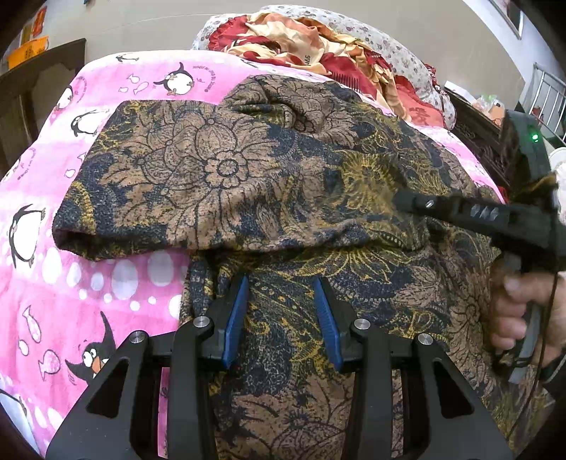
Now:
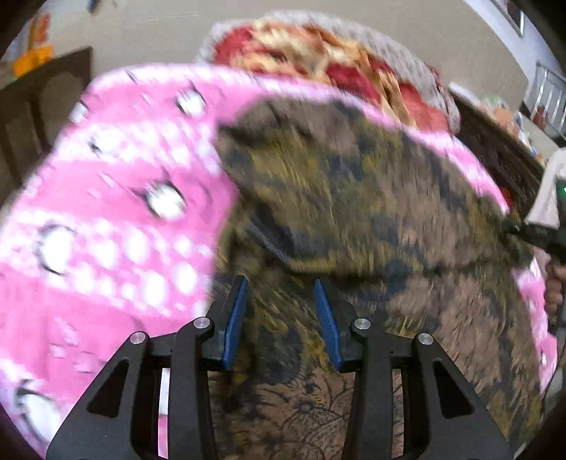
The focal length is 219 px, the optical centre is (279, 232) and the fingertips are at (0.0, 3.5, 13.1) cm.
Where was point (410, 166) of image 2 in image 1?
[409, 154]
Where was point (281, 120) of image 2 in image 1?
[273, 100]
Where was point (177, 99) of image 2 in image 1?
[165, 81]
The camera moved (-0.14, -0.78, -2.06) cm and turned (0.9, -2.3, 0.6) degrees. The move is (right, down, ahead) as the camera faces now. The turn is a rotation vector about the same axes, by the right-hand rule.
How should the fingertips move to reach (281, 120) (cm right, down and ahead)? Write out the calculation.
Match in image 1: (273, 100)
Lens distortion: too large to triangulate
Depth ≈ 22.0 cm
Right of the camera ≈ 0.1 cm
Down from the camera ≈ -12.3 cm
Offset = (right, down, depth) − fingertips = (0.1, -12.3, 22.0) − (0.0, 3.5, 13.1) = (0.1, -15.8, 8.9) cm
If I closed now, would that point be between the fingertips? no
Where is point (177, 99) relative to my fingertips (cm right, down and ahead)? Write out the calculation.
Match in image 1: (165, 81)
Lens distortion: too large to triangulate
Depth ≈ 20.9 cm
Right of the camera ≈ -12.5 cm
Down from the camera ≈ -16.2 cm
Offset = (right, down, depth) − fingertips = (-12.5, -16.2, 20.9) − (0.0, 3.5, 13.1) = (-12.5, -19.7, 7.8) cm
If I closed now, would that point be between the fingertips? no
